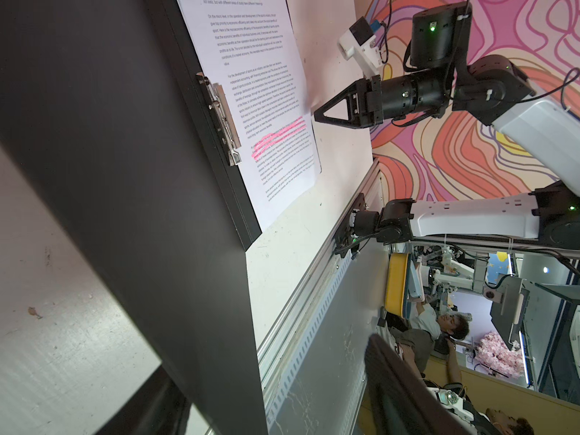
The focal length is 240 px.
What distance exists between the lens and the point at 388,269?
99.6 cm

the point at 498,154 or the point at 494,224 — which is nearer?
the point at 494,224

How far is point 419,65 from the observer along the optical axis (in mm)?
374

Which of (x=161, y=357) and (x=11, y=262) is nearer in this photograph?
(x=11, y=262)

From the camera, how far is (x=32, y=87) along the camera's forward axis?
0.152 meters

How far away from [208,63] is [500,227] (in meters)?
0.539

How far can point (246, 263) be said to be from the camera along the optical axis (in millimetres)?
330

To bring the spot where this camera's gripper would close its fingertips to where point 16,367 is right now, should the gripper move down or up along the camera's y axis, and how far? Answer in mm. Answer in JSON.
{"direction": "down", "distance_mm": 43}

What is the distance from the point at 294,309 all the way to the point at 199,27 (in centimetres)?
40.5

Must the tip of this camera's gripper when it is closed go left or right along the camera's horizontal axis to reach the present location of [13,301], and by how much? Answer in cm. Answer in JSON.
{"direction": "left", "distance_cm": 17.5}

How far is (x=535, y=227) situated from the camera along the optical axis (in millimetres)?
428

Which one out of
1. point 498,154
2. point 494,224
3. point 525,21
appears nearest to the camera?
point 494,224

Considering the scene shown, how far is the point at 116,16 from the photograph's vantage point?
0.190 m

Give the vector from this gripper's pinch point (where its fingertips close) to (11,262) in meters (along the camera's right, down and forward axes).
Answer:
(-0.175, -0.023, 0.054)

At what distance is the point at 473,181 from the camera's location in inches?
29.03

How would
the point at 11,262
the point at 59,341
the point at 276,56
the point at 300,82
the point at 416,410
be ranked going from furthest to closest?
the point at 300,82 → the point at 276,56 → the point at 59,341 → the point at 11,262 → the point at 416,410

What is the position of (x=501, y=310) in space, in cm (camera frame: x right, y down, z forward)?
(70.9, 29.0, 85.8)

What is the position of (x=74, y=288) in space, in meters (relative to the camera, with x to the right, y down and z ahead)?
(-0.163, 0.050, 0.176)

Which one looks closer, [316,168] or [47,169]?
[47,169]

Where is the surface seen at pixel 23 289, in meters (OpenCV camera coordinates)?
(-0.178, 0.045, 0.154)

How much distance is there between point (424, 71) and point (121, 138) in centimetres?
42.3

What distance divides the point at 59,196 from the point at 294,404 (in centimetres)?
46.9

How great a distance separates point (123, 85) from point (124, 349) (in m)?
0.213

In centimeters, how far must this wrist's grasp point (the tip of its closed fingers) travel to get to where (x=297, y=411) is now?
46.5

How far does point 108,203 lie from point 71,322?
88 millimetres

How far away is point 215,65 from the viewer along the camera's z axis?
0.273 meters

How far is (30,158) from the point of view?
0.153 m
